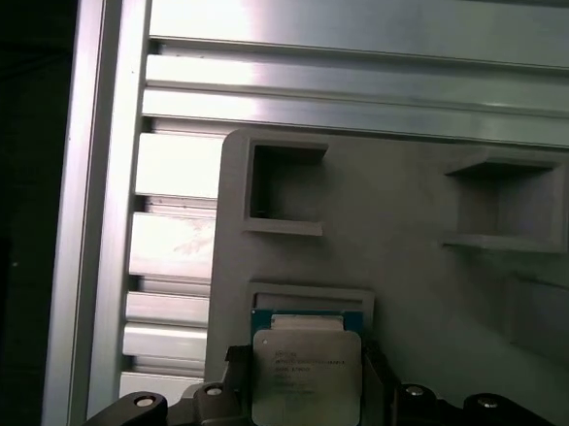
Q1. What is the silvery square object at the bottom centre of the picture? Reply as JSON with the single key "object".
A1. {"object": "CPU"}

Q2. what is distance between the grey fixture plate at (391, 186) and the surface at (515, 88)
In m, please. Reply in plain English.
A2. The distance is about 0.083 m.

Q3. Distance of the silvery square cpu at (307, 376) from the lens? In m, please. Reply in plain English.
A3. The silvery square cpu at (307, 376) sits about 0.149 m away.

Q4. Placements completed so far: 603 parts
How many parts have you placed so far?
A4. I have placed 603 parts so far.

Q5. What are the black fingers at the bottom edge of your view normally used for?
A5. Gripping and holding objects

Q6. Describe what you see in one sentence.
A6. A silvery CPU sits between black gripper fingers, over a grey plate with recessed pockets that lies on a ridged metal surface.

